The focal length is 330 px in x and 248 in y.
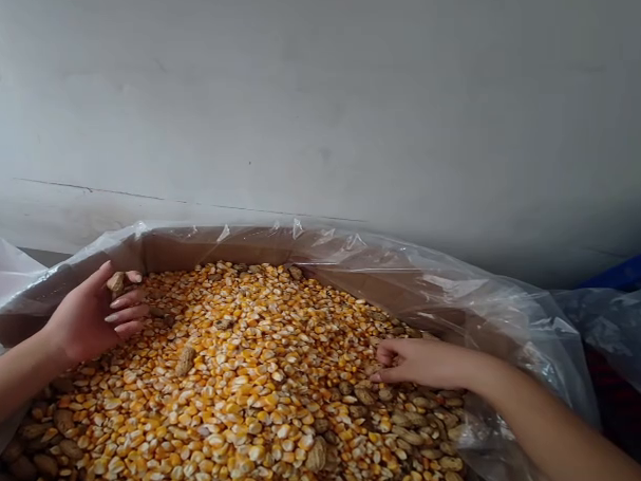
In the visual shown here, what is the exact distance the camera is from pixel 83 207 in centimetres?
40.8

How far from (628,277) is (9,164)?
2.447 feet

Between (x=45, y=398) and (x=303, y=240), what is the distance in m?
0.345

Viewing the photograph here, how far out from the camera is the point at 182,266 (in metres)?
0.410

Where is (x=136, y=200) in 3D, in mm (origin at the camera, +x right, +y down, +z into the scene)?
(-241, -74, 405)

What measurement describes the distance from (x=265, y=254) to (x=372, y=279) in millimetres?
138

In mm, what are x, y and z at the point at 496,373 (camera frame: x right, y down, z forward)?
(124, 131, 275)

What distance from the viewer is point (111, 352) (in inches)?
11.44

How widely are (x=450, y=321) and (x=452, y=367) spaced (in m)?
0.141

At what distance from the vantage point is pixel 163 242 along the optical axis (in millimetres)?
349

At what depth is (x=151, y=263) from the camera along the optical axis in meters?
0.377

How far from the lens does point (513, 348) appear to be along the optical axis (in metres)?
0.327

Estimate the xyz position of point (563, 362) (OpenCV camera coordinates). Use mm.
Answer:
(191, 135, 323)

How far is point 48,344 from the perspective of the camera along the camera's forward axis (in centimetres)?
21.2

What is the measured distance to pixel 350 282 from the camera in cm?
45.3

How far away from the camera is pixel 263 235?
40.2cm
